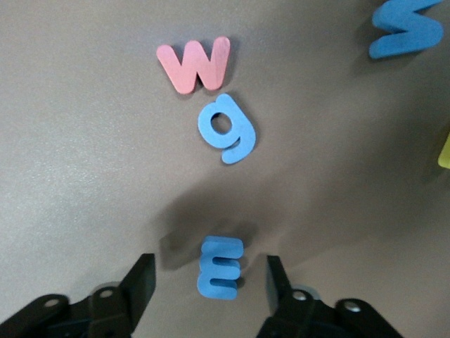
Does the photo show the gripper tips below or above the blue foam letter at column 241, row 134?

In the photo, the gripper tips are below the blue foam letter at column 241, row 134.

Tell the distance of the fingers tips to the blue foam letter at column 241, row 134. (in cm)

Close to 9 centimeters.

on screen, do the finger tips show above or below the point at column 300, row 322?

In the picture, the finger tips are above the point at column 300, row 322.

